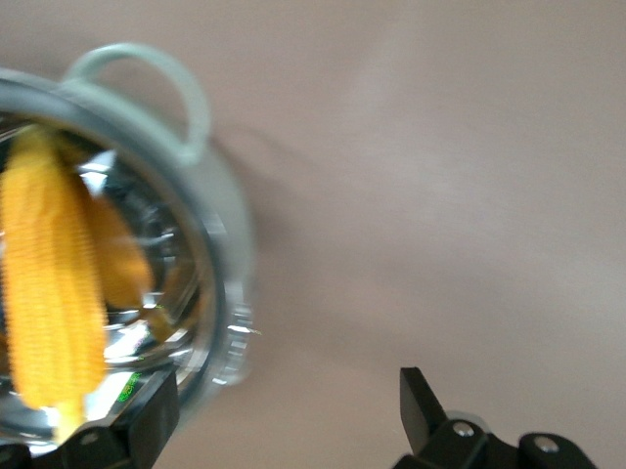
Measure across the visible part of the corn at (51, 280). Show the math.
True size ≈ 21.2 cm
Edges: (37, 128), (66, 429)
Apparent size = √((66 - 37)² + (429 - 128)²) = 302 px
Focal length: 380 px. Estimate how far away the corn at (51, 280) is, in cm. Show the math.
Distance = focal length · true size / apparent size = 380 · 21.2 / 302 = 26.7 cm
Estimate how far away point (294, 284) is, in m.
0.36
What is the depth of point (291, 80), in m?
0.31
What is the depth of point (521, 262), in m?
0.38
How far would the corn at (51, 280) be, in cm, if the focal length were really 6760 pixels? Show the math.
Distance = focal length · true size / apparent size = 6760 · 21.2 / 302 = 474.5 cm
